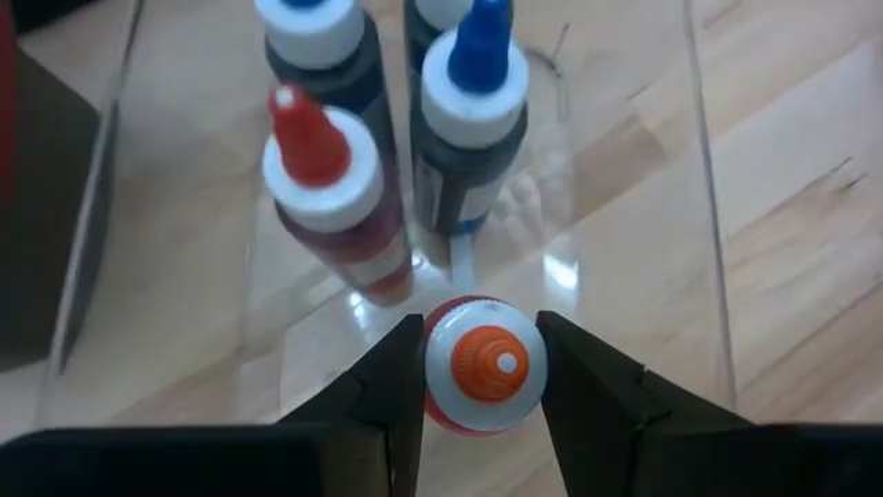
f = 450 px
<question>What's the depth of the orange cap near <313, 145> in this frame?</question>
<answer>90 mm</answer>
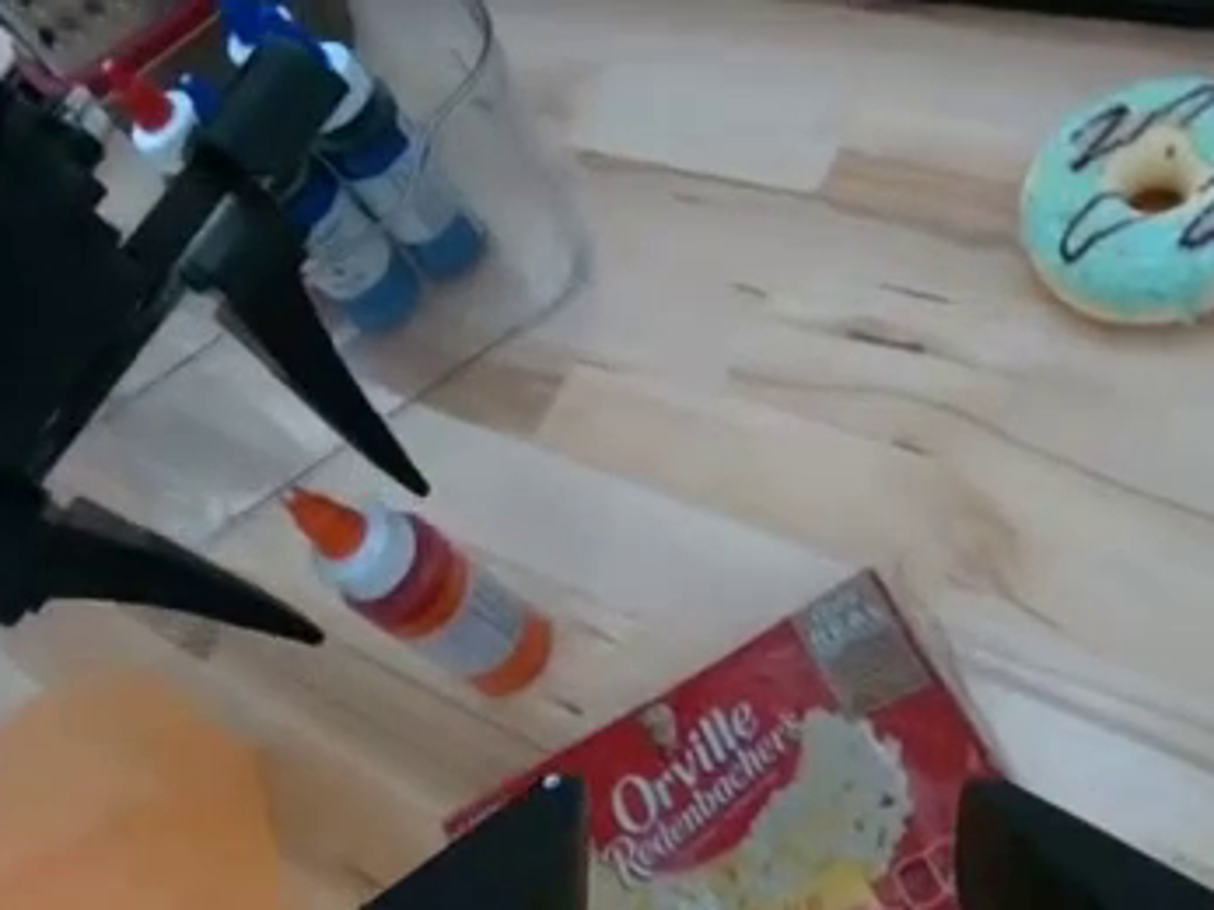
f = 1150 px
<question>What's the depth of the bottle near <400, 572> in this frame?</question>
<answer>328 mm</answer>
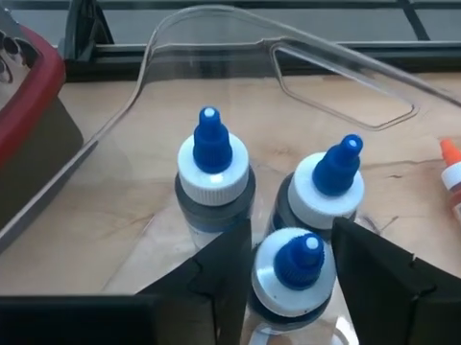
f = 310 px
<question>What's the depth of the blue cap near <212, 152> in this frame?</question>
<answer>106 mm</answer>
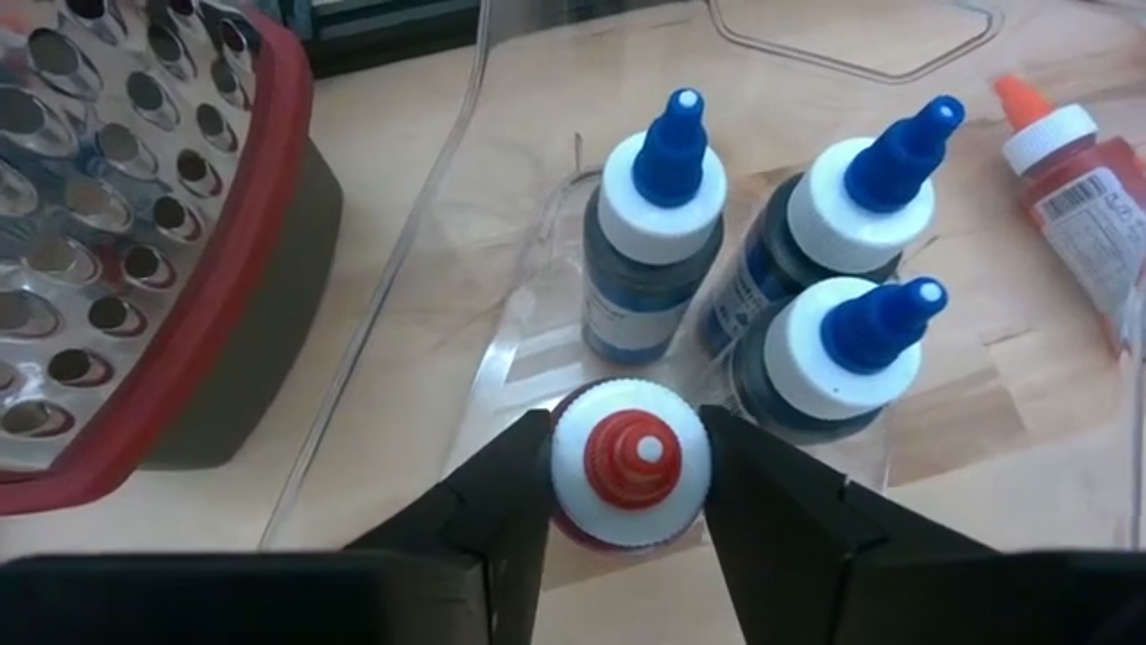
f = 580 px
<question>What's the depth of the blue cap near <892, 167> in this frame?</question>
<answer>110 mm</answer>
